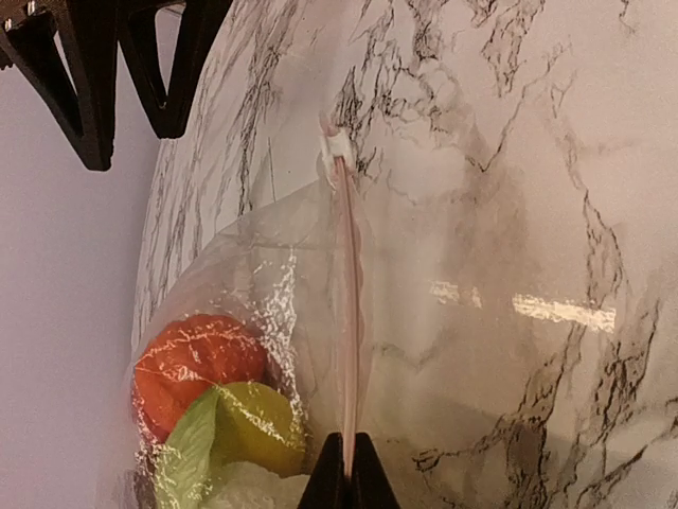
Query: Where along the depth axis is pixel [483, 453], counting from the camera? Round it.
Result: I'd estimate 11 cm.
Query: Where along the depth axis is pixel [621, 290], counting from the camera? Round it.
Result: I'd estimate 8 cm.
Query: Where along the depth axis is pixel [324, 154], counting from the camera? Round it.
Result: I'd estimate 20 cm.
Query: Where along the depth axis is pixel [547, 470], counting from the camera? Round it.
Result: I'd estimate 9 cm.
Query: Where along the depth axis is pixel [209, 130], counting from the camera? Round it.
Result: I'd estimate 35 cm.
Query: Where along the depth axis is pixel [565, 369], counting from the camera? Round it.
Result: I'd estimate 9 cm.
